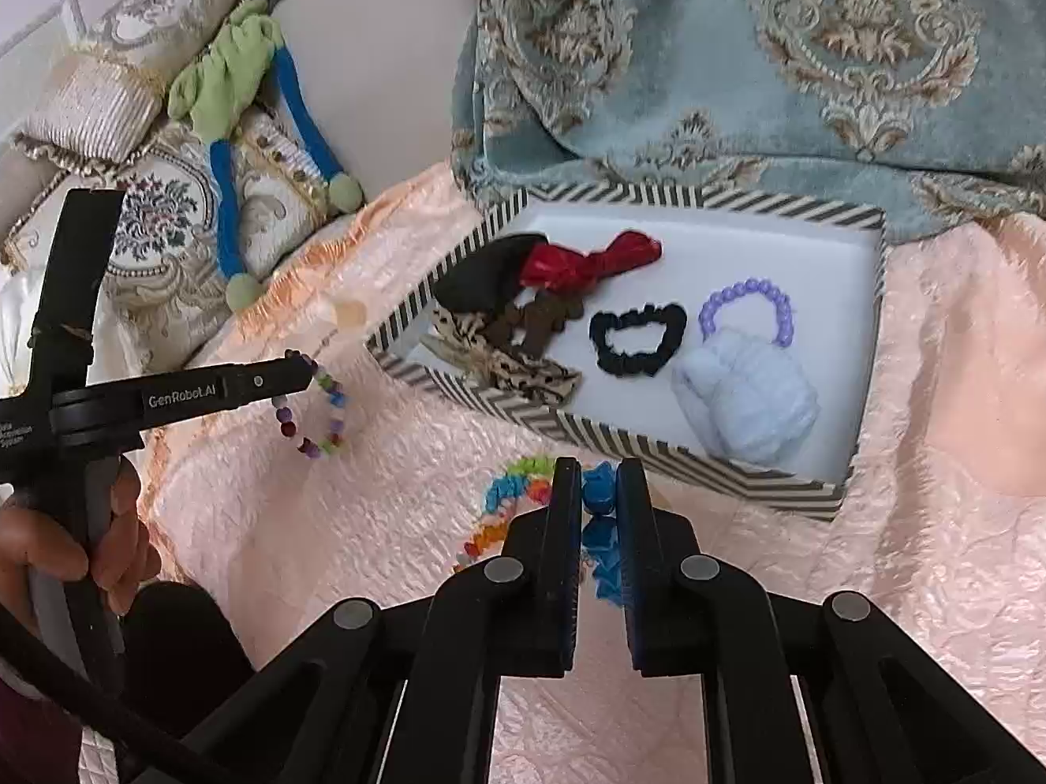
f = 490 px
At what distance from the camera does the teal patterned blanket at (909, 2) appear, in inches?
Depth: 10.4 inches.
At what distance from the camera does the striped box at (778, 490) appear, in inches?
Depth: 7.6 inches.
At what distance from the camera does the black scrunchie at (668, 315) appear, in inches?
Depth: 12.1 inches.
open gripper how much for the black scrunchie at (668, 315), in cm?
The black scrunchie at (668, 315): about 5.7 centimeters.
